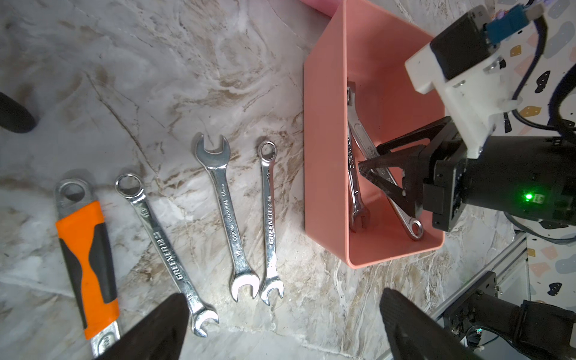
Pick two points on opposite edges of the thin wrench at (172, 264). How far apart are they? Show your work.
Physical size: about 15.3 cm
Edges: (123, 174), (204, 321)
Size in the image = sqrt((204 - 123)^2 + (321 - 174)^2) = 168 px
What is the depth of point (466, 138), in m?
0.157
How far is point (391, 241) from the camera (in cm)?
25.1
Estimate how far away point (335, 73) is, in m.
0.186
